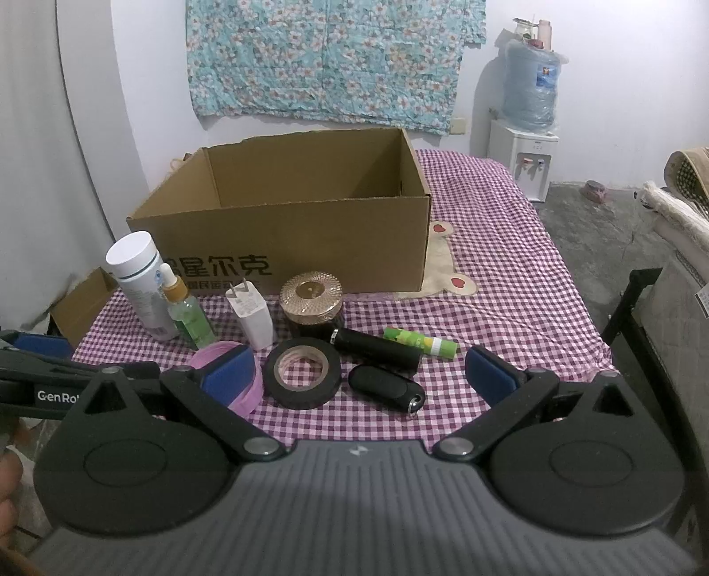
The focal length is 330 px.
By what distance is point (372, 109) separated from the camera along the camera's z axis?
139.1 centimetres

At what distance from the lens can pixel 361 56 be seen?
122.4 cm

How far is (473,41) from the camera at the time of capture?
3.821 feet

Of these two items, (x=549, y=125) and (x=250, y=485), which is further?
(x=549, y=125)

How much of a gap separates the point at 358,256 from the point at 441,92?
4.466ft

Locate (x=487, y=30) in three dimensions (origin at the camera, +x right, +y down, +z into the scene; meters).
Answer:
(0.580, -1.136, 1.132)

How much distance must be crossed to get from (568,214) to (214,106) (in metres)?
1.804

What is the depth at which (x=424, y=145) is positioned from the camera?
152.5cm

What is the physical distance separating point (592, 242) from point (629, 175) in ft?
2.998

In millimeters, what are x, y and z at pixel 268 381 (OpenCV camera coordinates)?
(-82, 92, 273)

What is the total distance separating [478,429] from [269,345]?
28.2cm

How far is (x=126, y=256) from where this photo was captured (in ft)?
0.843

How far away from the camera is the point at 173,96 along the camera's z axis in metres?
1.081

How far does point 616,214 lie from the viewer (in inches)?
55.63

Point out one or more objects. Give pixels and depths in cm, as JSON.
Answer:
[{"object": "black key fob", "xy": [385, 388], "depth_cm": 26.2}, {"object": "black cylinder", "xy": [377, 352], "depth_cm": 28.4}, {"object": "green tube", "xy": [419, 342], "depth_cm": 29.3}]

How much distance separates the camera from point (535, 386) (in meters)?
0.078

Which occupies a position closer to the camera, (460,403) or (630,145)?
(460,403)

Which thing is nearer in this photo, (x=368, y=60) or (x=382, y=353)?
(x=382, y=353)
